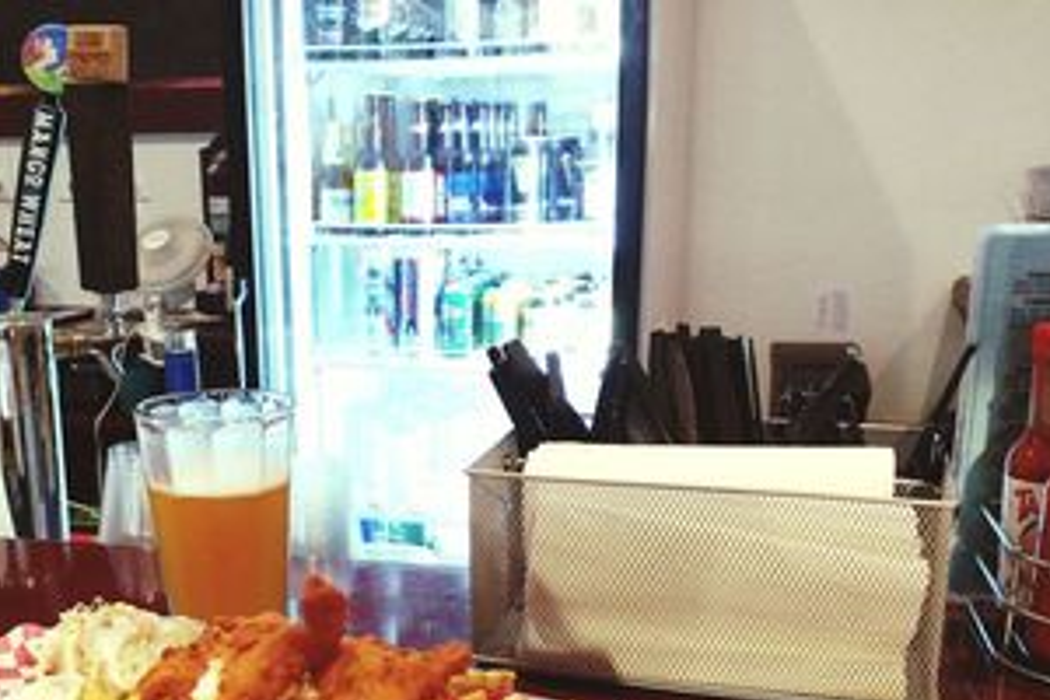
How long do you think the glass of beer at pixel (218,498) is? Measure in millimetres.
115 mm

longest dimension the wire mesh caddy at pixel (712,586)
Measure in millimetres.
222 mm

